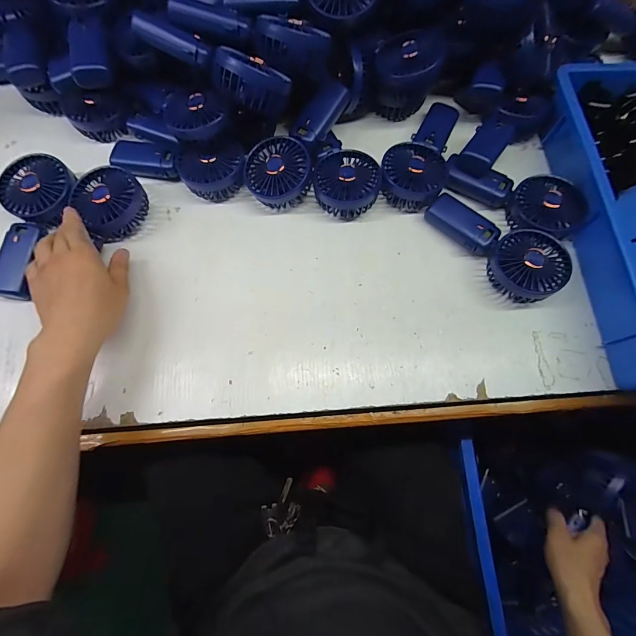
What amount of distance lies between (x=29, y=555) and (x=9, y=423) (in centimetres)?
10.9

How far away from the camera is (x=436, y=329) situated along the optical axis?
438mm

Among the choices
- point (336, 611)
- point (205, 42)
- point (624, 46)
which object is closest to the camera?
point (336, 611)

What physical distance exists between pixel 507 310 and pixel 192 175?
1.441ft

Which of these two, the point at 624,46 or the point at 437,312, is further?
the point at 624,46

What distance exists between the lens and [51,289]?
35.2 cm

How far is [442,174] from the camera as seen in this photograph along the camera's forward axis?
0.462 meters

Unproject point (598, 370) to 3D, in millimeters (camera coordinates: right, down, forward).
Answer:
(339, 63, 429)

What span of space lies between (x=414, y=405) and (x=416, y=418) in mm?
21

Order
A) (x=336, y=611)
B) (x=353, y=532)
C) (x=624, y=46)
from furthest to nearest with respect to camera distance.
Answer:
(x=624, y=46) → (x=353, y=532) → (x=336, y=611)

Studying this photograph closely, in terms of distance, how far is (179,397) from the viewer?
0.408 m

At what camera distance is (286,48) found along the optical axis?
0.399m

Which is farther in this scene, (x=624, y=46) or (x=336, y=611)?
(x=624, y=46)

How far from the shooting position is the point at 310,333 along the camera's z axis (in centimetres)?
43.2

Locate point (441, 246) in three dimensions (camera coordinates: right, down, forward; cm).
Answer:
(16.4, -9.5, 47.1)

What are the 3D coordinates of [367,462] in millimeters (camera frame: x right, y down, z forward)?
(95, 278, 682)

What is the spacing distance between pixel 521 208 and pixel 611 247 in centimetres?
10.8

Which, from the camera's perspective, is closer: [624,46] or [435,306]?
[435,306]

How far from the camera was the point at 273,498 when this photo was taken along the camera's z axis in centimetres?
52.5

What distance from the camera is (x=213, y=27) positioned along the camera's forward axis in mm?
400

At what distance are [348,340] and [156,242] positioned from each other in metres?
0.284

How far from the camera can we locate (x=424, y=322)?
17.30 inches

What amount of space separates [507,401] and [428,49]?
17.54 inches
